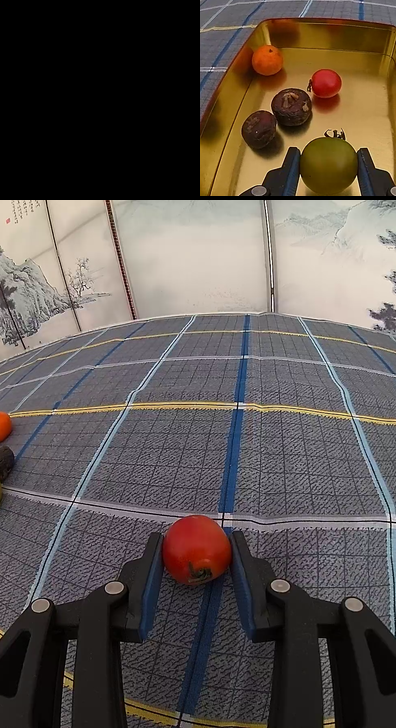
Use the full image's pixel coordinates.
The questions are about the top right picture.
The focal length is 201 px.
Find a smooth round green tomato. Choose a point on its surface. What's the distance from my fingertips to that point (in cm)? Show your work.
Where the fingertips would meet: at (326, 153), depth ≈ 13.1 cm
Smooth round green tomato: at (328, 165), depth ≈ 10.1 cm
Ahead = object depth - fingertip depth = 10.1 - 13.1 = -3.0 cm
Right of the fingertips ≈ 0.1 cm
Down from the fingertips ≈ -0.1 cm
Total distance = sqrt(ahead^2 + right^2 + down^2) = sqrt((-3.0)^2 + 0.1^2 + (-0.1)^2) = 3.0 cm
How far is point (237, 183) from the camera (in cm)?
15.5
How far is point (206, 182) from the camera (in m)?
0.138
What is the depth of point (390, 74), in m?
0.232
